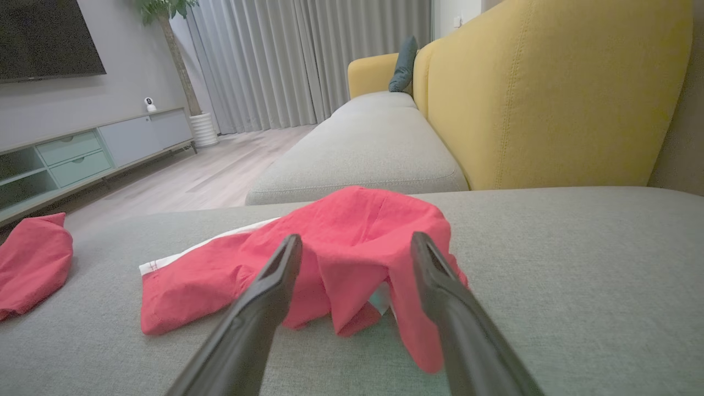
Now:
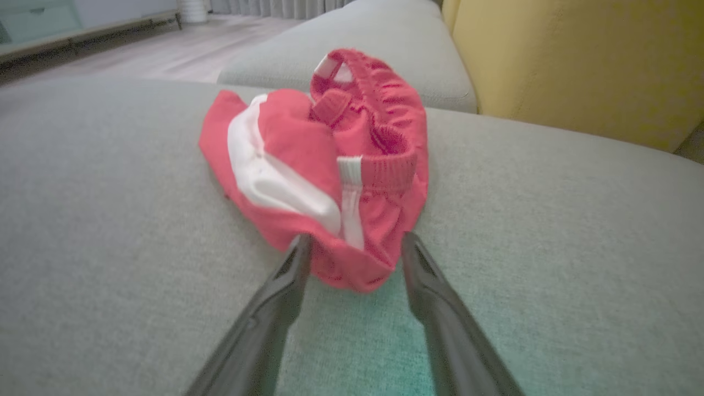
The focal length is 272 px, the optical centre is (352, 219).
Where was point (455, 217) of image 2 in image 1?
[471, 288]
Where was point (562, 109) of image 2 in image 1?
[537, 170]
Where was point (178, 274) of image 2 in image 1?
[280, 371]
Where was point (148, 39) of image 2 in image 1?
[169, 166]
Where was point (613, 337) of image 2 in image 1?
[614, 360]
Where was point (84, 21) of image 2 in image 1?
[116, 161]
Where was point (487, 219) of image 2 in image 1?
[496, 284]
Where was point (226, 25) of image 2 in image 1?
[234, 143]
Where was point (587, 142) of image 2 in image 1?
[562, 199]
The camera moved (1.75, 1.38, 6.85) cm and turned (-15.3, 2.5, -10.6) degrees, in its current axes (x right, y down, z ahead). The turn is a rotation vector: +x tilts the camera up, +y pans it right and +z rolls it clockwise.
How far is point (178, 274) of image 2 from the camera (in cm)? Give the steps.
Same point in image 1: (280, 371)
Lens distortion: small
With the camera's turn undone = (280, 371) rotated by (15.3, -2.5, 10.6) degrees = (256, 273)
Disparity in x = 256 − 178 = 78 px
Pixels from centre = 256 − 352 = -96 px
Depth = (focal length × move right − pixels from centre × move ahead) / disparity = (272 × 1.75 − (-96) × 6.85) / 78 = (476 − (-657.6)) / 78 = 1133.6 / 78 = 14.5 cm
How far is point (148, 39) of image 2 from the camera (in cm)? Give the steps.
Same point in image 1: (169, 166)
Lens distortion: too large to triangulate
Estimated depth ≈ 219.2 cm
